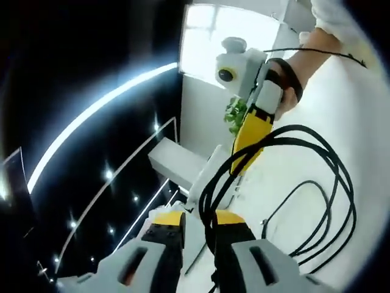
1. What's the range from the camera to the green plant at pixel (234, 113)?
About 0.99 meters.
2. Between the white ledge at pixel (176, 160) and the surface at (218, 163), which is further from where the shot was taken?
The white ledge at pixel (176, 160).
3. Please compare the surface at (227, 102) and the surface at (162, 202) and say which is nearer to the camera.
The surface at (227, 102).
